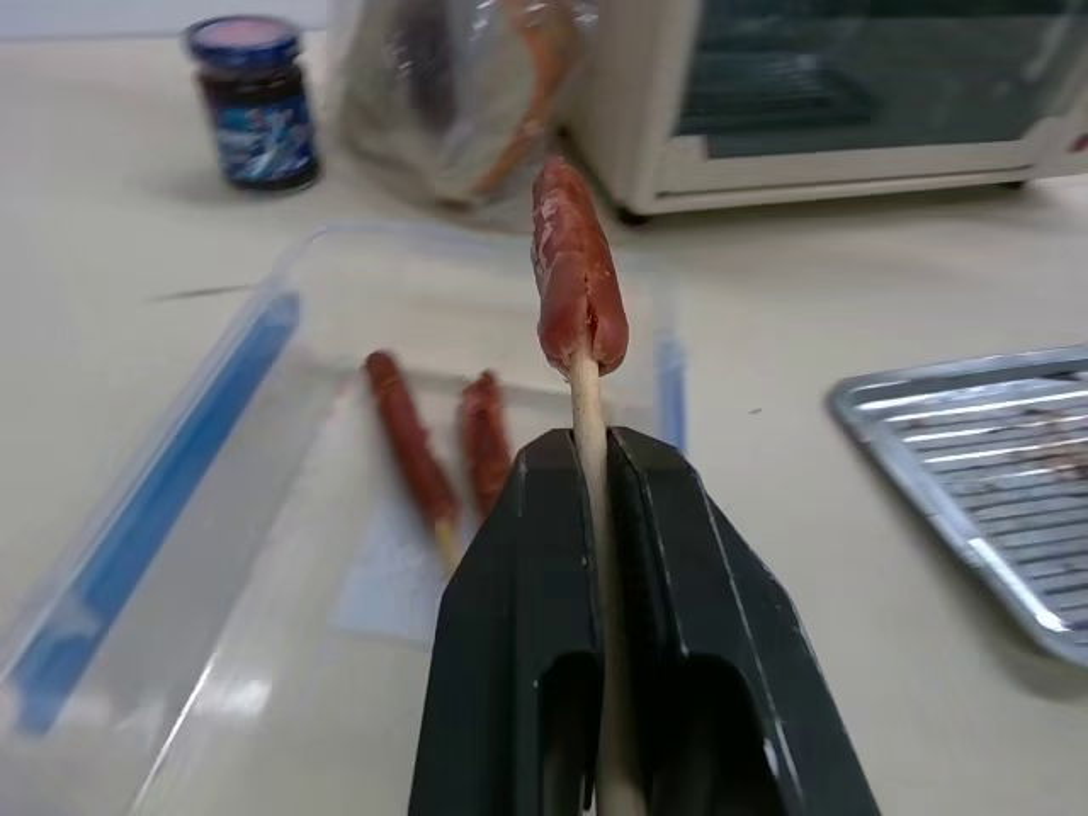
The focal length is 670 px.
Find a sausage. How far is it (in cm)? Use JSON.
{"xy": [577, 267], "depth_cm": 12.7}
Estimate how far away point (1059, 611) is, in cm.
19.9
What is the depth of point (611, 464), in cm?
8.6
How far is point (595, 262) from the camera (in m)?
0.131
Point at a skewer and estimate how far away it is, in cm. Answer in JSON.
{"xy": [590, 442], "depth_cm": 9.2}
